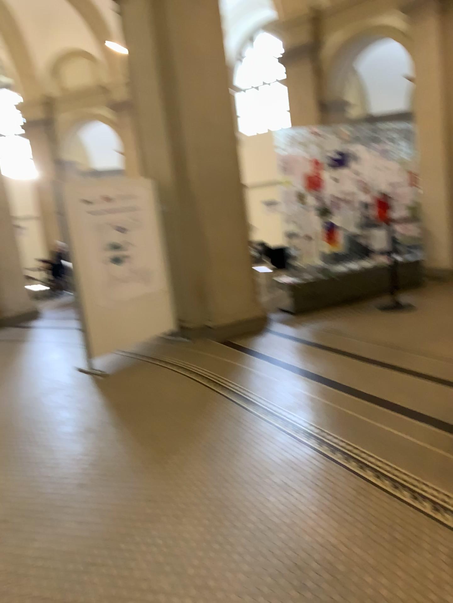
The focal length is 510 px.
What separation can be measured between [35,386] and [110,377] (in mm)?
737

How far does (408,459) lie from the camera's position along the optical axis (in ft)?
8.97

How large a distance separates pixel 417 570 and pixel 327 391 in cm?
193

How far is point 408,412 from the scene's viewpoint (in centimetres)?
331

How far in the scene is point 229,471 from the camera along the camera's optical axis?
2869 millimetres

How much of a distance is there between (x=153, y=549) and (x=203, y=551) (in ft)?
0.77

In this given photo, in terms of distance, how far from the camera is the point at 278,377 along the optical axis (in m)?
4.28

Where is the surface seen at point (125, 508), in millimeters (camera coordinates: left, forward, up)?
(533, 2629, -1090)

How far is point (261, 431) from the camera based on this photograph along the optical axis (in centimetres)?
334

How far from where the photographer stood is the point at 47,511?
8.87ft

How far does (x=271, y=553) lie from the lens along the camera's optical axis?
2154 millimetres

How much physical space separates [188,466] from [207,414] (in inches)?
29.9

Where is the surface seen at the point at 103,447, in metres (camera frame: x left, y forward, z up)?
(0.83, 3.38, -0.99)

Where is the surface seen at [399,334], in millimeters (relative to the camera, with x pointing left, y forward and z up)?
(-1677, 4941, -341)

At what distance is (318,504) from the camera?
8.05 ft

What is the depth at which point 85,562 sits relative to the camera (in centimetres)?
225

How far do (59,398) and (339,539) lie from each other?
3.05m
